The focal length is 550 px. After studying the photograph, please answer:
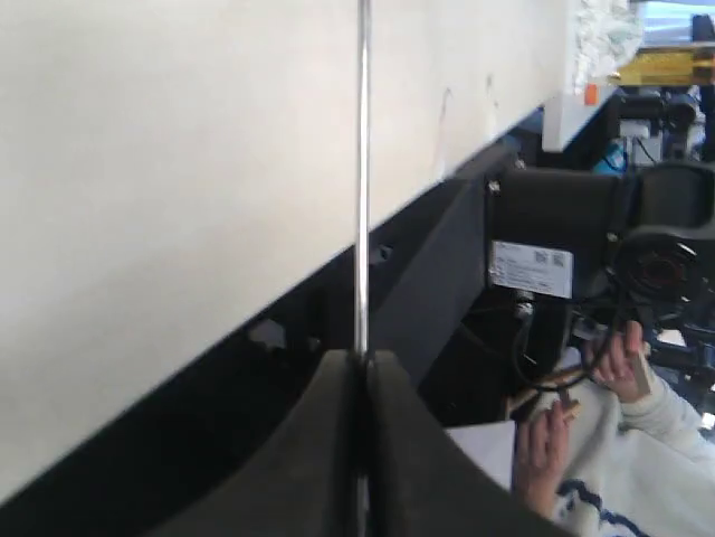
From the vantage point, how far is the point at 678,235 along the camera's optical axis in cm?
36.9

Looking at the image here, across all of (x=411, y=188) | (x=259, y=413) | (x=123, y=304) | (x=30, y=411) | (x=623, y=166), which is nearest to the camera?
(x=30, y=411)

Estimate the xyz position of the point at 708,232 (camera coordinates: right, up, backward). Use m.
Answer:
(0.230, 0.007, -0.362)

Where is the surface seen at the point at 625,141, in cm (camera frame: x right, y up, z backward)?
(64.6, 24.4, -133.2)

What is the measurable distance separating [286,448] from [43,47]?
127mm

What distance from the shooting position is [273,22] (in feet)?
0.74

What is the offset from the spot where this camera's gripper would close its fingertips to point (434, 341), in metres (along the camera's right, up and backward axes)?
(0.058, -0.043, -0.299)

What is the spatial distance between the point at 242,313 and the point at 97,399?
67mm

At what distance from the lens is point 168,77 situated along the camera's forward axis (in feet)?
0.59

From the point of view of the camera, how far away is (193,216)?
197 millimetres

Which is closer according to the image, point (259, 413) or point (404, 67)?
point (259, 413)

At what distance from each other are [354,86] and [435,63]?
4.48 inches

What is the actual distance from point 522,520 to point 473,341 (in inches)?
18.01

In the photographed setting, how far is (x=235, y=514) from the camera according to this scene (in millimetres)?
62

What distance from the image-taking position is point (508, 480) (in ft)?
0.91

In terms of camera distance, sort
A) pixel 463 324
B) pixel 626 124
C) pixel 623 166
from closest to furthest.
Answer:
pixel 463 324 → pixel 626 124 → pixel 623 166

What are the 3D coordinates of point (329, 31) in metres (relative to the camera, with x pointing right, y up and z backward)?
(-0.013, 0.099, -0.259)

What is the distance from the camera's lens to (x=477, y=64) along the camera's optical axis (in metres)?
0.45

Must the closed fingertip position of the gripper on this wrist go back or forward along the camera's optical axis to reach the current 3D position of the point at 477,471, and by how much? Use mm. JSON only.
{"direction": "back", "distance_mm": 46}

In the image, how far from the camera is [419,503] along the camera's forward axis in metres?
0.07

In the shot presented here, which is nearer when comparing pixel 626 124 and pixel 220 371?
pixel 220 371

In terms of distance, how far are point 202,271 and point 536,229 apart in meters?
0.29

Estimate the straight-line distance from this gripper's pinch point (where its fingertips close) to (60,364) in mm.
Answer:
94

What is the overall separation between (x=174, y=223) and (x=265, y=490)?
137 millimetres

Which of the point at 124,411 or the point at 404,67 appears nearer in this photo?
the point at 124,411

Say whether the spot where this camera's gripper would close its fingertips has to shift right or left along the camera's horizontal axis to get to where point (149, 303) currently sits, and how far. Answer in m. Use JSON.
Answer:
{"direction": "left", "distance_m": 0.070}

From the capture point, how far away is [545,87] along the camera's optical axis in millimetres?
686
